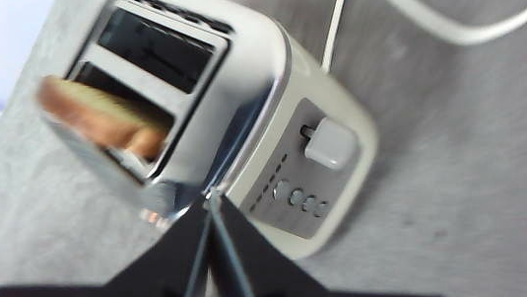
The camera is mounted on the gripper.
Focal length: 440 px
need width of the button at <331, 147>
26 millimeters

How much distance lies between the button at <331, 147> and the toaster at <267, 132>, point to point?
39 millimeters

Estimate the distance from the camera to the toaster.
260 millimeters

